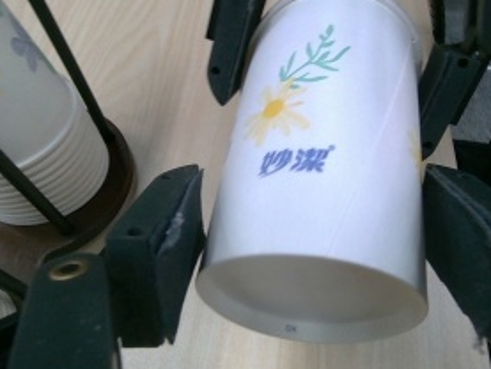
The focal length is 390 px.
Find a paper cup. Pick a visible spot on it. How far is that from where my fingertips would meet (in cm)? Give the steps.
Where the fingertips would meet: pixel (307, 192), depth ≈ 11.4 cm
Paper cup: pixel (312, 275), depth ≈ 7.0 cm
Forward = object depth - fingertip depth = 7.0 - 11.4 = -4.4 cm
Right of the fingertips ≈ -0.3 cm
Down from the fingertips ≈ 1.2 cm
Straight-line distance = √(forward² + right² + down²) = √((-4.4)² + (-0.3)² + 1.2²) = 4.6 cm
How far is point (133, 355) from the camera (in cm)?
18.9
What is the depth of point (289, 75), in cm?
8.3
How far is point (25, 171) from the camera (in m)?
0.176
